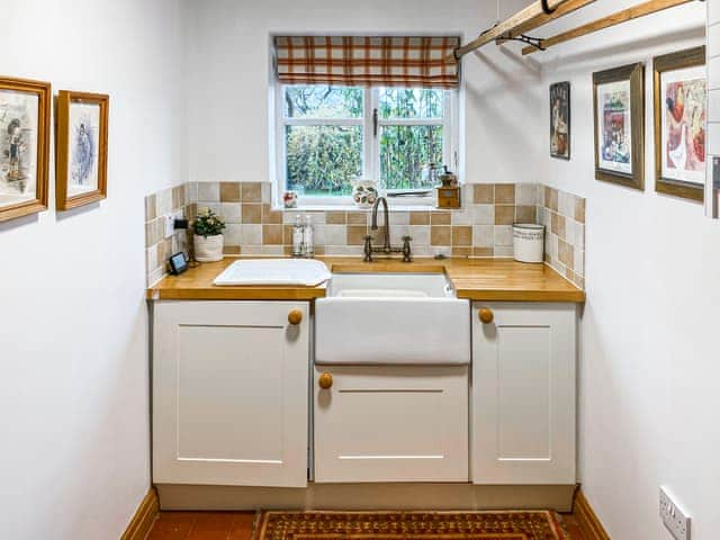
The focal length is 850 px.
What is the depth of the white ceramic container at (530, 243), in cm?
373.8
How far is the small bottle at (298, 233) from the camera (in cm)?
386.9
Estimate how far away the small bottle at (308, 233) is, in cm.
386.7
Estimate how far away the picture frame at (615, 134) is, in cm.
263.5
